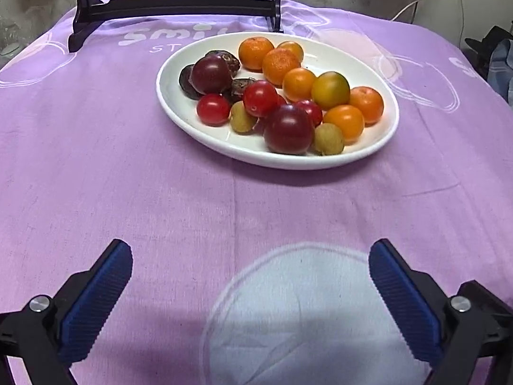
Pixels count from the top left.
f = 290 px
Which is safer from a crop that removes the top part of the photo, the red tomato at column 213, row 109 or the orange fruit at column 255, row 47?
Answer:
the red tomato
In top-left-origin pixel coordinates, is the y of the orange fruit at column 255, row 47 minus the y of the red tomato at column 213, row 109 positive or negative?
Answer:
negative
